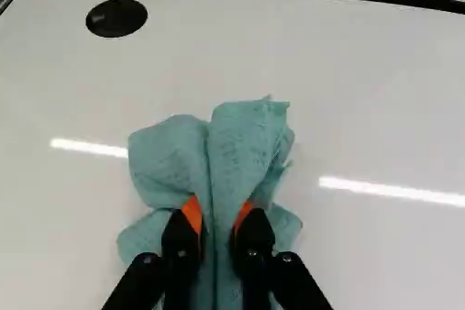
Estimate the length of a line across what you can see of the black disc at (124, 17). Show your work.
Physical span ≈ 8.8 cm
Edge pixels: (86, 17), (147, 17)
Apparent span = 147 − 86 = 61 px
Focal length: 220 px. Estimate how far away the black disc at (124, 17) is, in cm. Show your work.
Distance = focal length × physical span / apparent span = 220 × 8.8 / 61 = 31.7 cm
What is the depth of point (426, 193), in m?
0.21
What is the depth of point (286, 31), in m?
0.31
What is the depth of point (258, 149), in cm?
15.7
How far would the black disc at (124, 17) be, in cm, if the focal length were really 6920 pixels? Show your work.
Distance = focal length × physical span / apparent span = 6920 × 8.8 / 61 = 998.3 cm
